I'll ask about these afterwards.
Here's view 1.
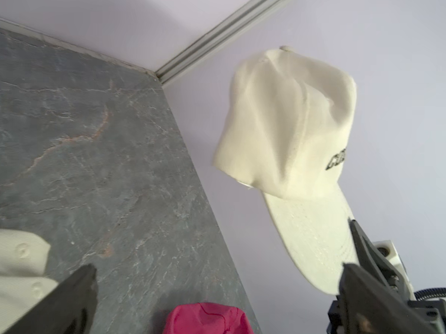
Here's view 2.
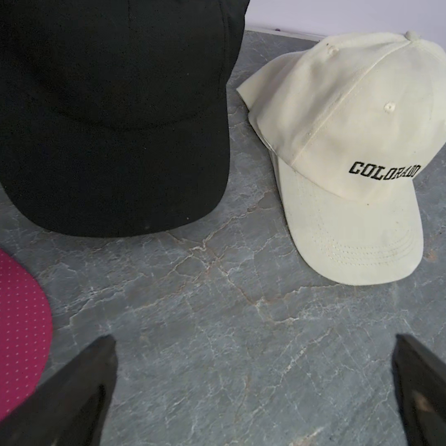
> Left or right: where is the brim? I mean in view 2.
right
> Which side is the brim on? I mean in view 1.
right
